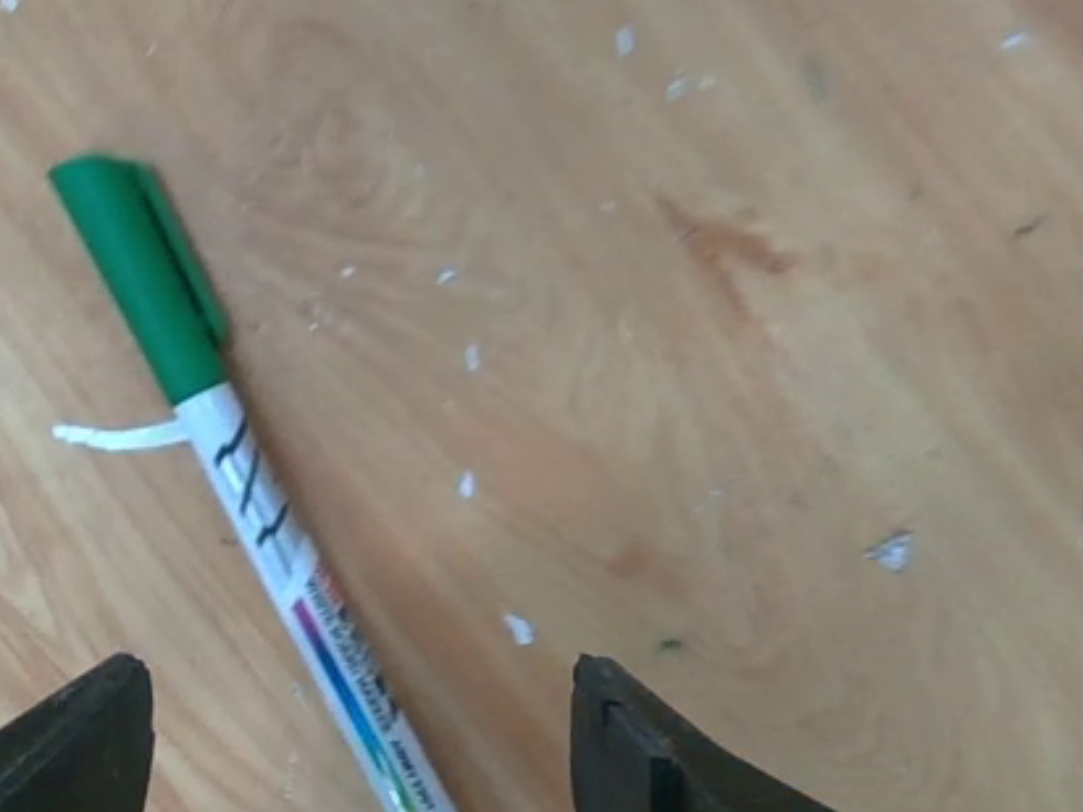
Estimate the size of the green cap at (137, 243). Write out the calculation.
Physical size ~ 4.1 cm
Opposite edges: (94, 156), (209, 387)
Apparent size = sqrt((209 - 94)**2 + (387 - 156)**2) = 258 px
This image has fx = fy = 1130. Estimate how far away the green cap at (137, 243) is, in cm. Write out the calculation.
Depth = focal length * physical size / apparent size = 1130 * 4.1 / 258 = 18.0 cm
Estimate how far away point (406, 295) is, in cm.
18.6
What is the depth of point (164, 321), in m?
0.18
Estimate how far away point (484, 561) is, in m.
0.19
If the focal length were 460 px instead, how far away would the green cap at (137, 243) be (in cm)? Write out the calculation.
Depth = focal length * physical size / apparent size = 460 * 4.1 / 258 = 7.3 cm
